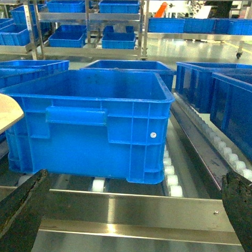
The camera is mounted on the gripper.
How far must the fingertips go to be at the blue crate at [95, 120]? Round it.
About 25 centimeters.

